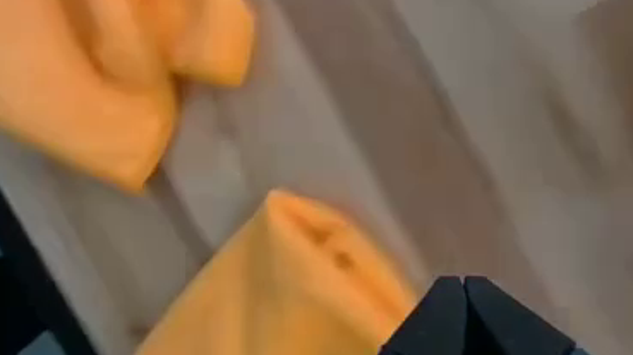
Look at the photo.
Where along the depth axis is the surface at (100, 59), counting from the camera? 10 inches
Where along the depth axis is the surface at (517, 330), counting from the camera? 3 inches
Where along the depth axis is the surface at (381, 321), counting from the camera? 9 inches
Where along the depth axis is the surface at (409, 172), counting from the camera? 9 inches
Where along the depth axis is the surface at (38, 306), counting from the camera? 13 inches
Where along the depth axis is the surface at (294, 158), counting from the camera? 10 inches
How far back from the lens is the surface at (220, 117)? 10 inches
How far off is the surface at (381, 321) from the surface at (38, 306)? 8 inches
